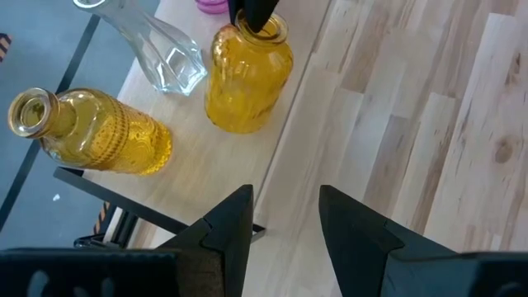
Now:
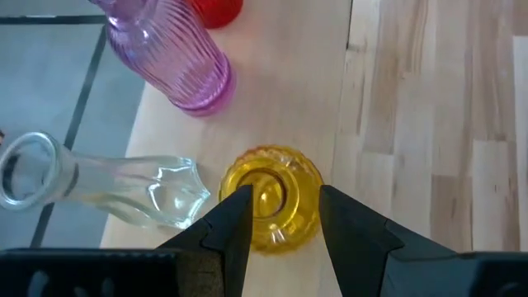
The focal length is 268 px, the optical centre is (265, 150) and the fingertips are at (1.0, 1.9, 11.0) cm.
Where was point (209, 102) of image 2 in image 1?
[220, 1]
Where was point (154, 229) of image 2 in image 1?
[161, 93]
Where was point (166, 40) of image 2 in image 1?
out of view
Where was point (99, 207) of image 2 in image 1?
[129, 42]
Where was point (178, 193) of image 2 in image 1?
[184, 67]
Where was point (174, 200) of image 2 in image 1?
[181, 69]
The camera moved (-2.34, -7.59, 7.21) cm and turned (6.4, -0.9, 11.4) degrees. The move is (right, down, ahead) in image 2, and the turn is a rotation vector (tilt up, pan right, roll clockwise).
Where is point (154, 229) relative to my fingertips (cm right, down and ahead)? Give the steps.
In image 1: (161, 93)
Lens distortion: small
Without the rotation = (161, 93) rotated by (-6.4, 0.9, -11.4) degrees = (161, 144)
Shift in y = 144 - 229 = -85 px
Pixels from centre = 144 - 150 = -6 px
Depth = (focal length * move down - pixels from centre * move ahead) / shift = (268 * (-7.59) - (-6) * 7.21) / (-85) = (-2034.12 - (-43.26)) / (-85) = -1990.86 / (-85) = 23.4 cm
Right of the camera = (x - centre x) * depth / focal length = (154 - 265) * 23.4 / 268 = -9.7 cm
Down from the camera = (y - centre y) * depth / focal length = (229 - 150) * 23.4 / 268 = 6.9 cm
From the fingertips = (right, down, depth) - fingertips = (-9.7, 6.9, 23.4) - (1.0, 1.9, 11.0) = (-10.7, 5.0, 12.4) cm
Would closing now pinch that exact spot? no
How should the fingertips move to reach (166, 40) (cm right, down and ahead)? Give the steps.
In image 1: out of view, so can't triangulate
Depth by eye: about 16.7 cm
Right of the camera = (x - centre x) * depth / focal length = (166 - 265) * 16.7 / 268 = -6.2 cm
Down from the camera = (y - centre y) * depth / focal length = (40 - 150) * 16.7 / 268 = -6.9 cm
From the fingertips = (right, down, depth) - fingertips = (-6.2, -6.9, 16.7) - (1.0, 1.9, 11.0) = (-7.2, -8.8, 5.7) cm
Would closing now pinch that exact spot? no
